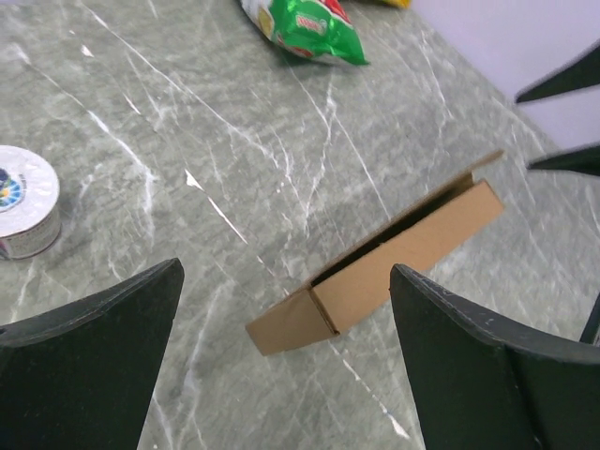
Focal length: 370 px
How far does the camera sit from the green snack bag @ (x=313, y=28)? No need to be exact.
43 cm
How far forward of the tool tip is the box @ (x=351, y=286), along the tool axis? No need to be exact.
3 cm
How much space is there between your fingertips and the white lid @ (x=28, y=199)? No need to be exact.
20 cm
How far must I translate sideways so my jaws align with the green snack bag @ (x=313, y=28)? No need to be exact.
Right 2 cm
